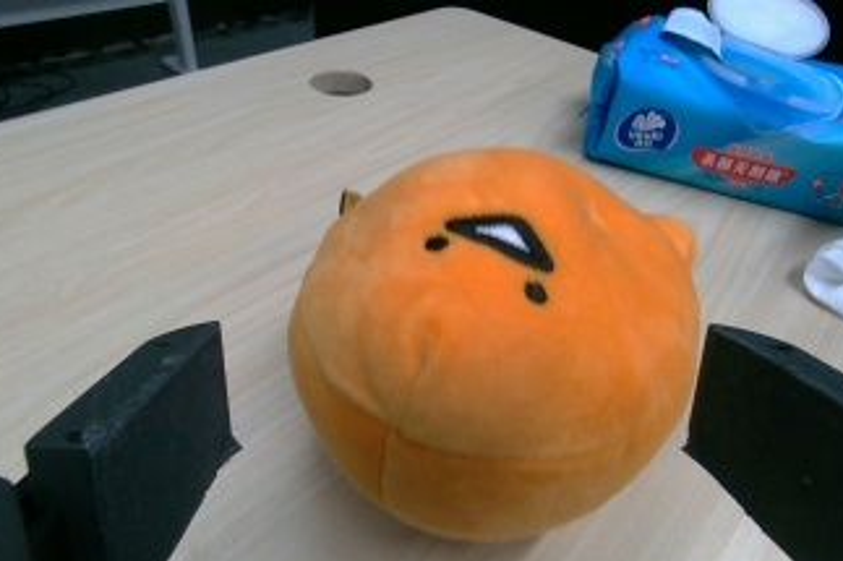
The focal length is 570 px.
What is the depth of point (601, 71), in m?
0.37
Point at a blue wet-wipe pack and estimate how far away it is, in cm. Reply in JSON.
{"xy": [758, 123], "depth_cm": 33.3}
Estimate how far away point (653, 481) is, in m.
0.21
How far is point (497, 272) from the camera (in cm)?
13.4
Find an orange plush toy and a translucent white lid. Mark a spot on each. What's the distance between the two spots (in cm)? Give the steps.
Orange plush toy: at (491, 335), depth ≈ 12.6 cm
Translucent white lid: at (781, 24), depth ≈ 40.8 cm
Difference across the image ≈ 33.1 cm
Depth difference = 40.8 − 12.6 = 28.2 cm
Distance = √(difference across the image² + depth difference²) = √(33.1² + 28.2²) = 43.5 cm
